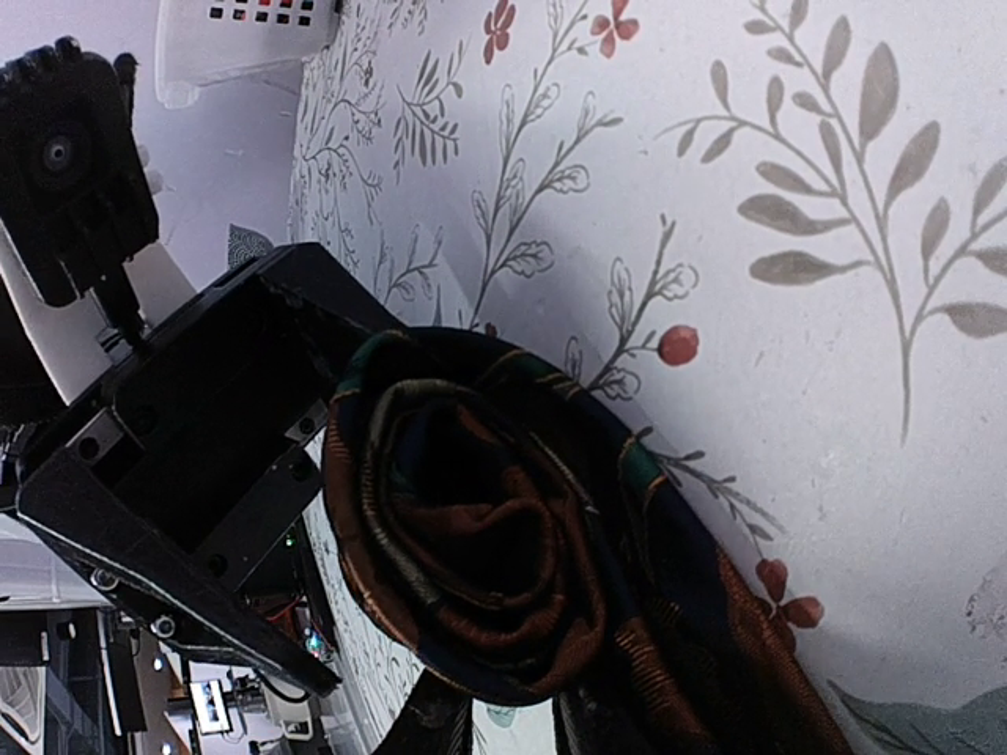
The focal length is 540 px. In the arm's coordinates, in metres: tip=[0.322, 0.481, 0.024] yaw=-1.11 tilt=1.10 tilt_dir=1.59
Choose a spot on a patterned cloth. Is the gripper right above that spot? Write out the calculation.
Patterned cloth: at (520, 543)
Going straight down, the gripper lands at: (569, 629)
Gap right in the image ≈ 0.009 m (measured parallel to the ground, though from here the point appears left of the landing spot)
Gap up in the image ≈ 0.025 m
Image right, in the arm's axes = (cos(yaw), sin(yaw)) = (cos(-1.11), sin(-1.11)) = (0.445, -0.896)
Image up, in the arm's axes = (-sin(yaw), cos(yaw)) = (0.896, 0.445)
Move = gap right × image right + gap up × image up = 0.009 × (0.445, -0.896) + 0.025 × (0.896, 0.445) = (0.026, 0.003) m
New position = tip + move = (0.322, 0.481) + (0.026, 0.003) = (0.348, 0.484) m
Distance to move = √(0.026² + 0.003²) = 0.026 m
Lined up (within 0.02 m)? 0.026 ≥ 0.02, so no
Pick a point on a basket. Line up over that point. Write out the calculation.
Basket: at (211, 40)
Going straight down, the gripper lands at: (569, 629)
Gap right in the image ≈ -0.210 m
Gap up in the image ≈ 0.239 m
Image right, in the arm's axes = (cos(yaw), sin(yaw)) = (cos(-1.11), sin(-1.11)) = (0.445, -0.896)
Image up, in the arm's axes = (-sin(yaw), cos(yaw)) = (0.896, 0.445)
Move = gap right × image right + gap up × image up = -0.210 × (0.445, -0.896) + 0.239 × (0.896, 0.445) = (0.121, 0.295) m
New position = tip + move = (0.322, 0.481) + (0.121, 0.295) = (0.443, 0.776) m
Distance to move = √(0.121² + 0.295²) = 0.319 m
Lined up to begin with (within 0.02 m)? 0.319 ≥ 0.02, so no
